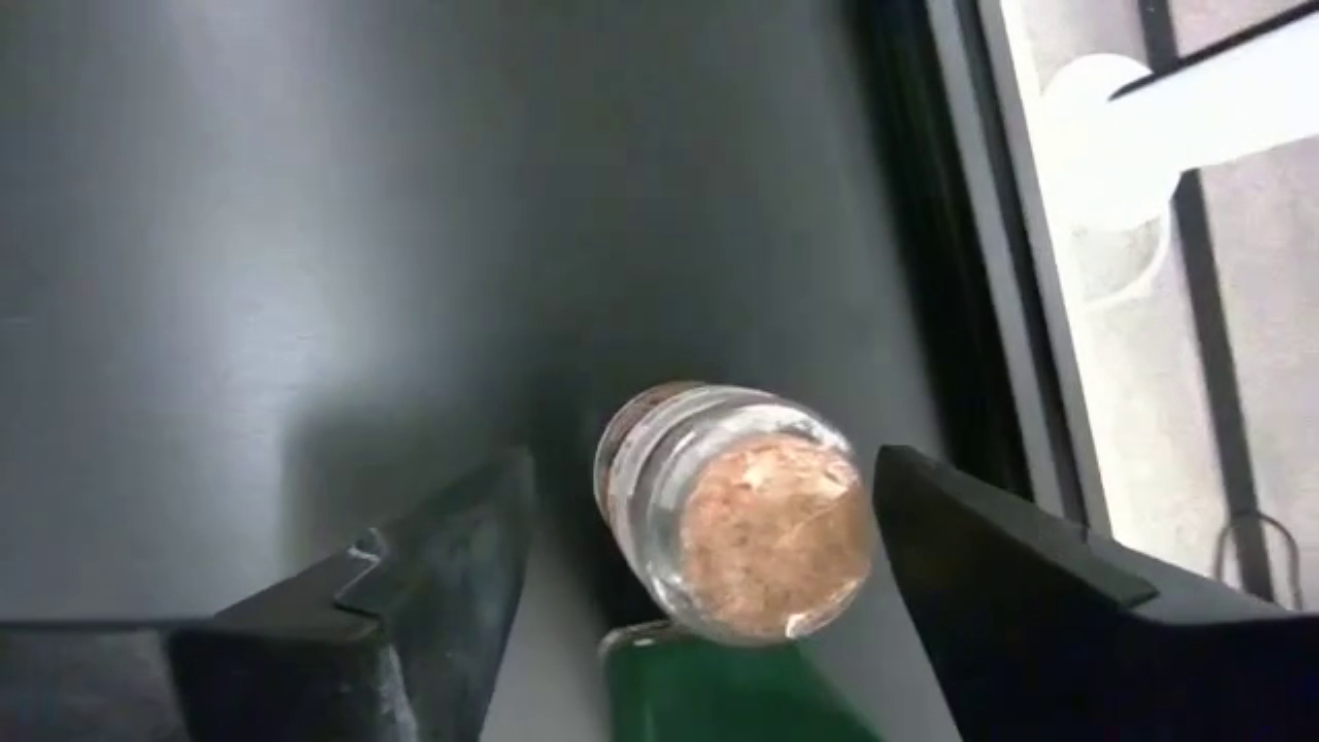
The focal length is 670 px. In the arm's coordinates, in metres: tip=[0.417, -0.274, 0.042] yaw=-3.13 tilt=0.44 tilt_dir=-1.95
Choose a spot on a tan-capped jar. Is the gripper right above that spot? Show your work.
Tan-capped jar: pixel (736, 514)
Going straight down, the gripper lands at: (718, 481)
Error right in the picture ~ 0.001 m
Error up in the picture ~ -0.004 m
Picture right, in the arm's axes = (cos(yaw), sin(yaw)) = (cos(-3.13), sin(-3.13)) = (-1.000, -0.012)
Picture up, in the arm's axes = (-sin(yaw), cos(yaw)) = (0.012, -1.000)
Move = error right * picture right + error up * picture up = 0.001 * (-1.000, -0.012) + (-0.004) * (0.012, -1.000) = (-0.001, 0.004) m
Target = tip + move = (0.417, -0.274) + (-0.001, 0.004) = (0.416, -0.270) m
Distance to move = sqrt((-0.001)**2 + 0.004**2) = 0.004 m
Lined up (within 0.02 m)? 0.004 < 0.02, so yes
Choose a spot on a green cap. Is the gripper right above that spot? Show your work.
Green cap: pixel (709, 691)
Going straight down, the gripper lands at: (718, 481)
Error right in the picture ~ 0.005 m
Error up in the picture ~ -0.042 m
Picture right, in the arm's axes = (cos(yaw), sin(yaw)) = (cos(-3.13), sin(-3.13)) = (-1.000, -0.012)
Picture up, in the arm's axes = (-sin(yaw), cos(yaw)) = (0.012, -1.000)
Move = error right * picture right + error up * picture up = 0.005 * (-1.000, -0.012) + (-0.042) * (0.012, -1.000) = (-0.006, 0.042) m
Target = tip + move = (0.417, -0.274) + (-0.006, 0.042) = (0.411, -0.232) m
Distance to move = sqrt((-0.006)**2 + 0.042**2) = 0.042 m
Lined up (within 0.02 m)? 0.042 >= 0.02, so no
